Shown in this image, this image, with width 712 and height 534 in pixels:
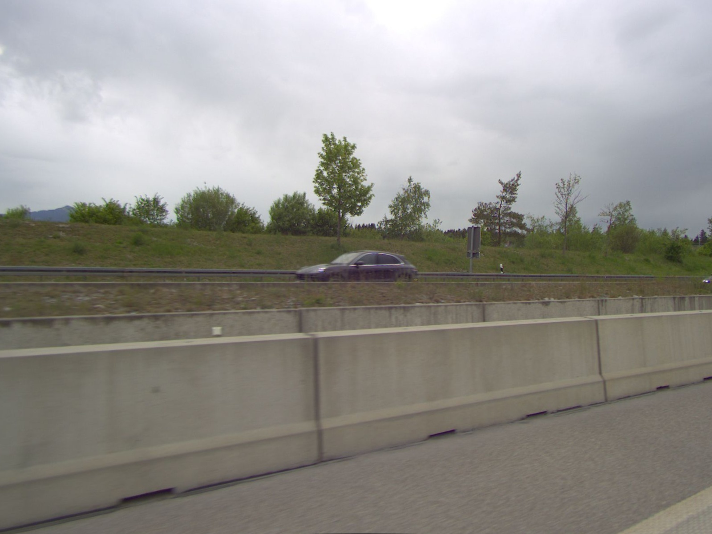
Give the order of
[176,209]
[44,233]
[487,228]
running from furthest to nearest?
[487,228] > [176,209] > [44,233]

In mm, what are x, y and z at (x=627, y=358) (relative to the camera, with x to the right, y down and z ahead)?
(3268, 1055, 5180)

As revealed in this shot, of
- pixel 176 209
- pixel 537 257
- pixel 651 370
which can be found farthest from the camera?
pixel 537 257

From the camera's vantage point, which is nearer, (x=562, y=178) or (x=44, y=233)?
(x=44, y=233)

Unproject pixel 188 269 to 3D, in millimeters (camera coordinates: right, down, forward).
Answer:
(-8285, 136, 21845)

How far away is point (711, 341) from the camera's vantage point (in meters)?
6.19

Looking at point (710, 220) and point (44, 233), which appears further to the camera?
point (710, 220)

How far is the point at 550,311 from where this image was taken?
8.65 metres

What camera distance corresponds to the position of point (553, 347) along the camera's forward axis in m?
4.61

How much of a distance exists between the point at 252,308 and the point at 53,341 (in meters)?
2.33

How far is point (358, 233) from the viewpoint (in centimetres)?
3755

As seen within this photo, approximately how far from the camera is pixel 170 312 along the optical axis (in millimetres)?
5696

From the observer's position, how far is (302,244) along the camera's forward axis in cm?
2908

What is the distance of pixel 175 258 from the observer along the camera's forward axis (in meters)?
22.8

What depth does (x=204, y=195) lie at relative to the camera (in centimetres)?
3114

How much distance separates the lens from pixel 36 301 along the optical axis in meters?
5.32

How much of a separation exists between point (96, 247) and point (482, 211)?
119 ft

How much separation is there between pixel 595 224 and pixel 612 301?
51919 mm

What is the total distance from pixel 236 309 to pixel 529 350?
3802 millimetres

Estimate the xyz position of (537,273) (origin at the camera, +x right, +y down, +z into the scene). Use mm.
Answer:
(14500, 499, 34686)

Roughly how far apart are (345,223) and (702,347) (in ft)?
99.4

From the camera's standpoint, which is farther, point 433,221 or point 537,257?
point 433,221

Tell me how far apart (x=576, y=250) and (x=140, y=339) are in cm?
4973
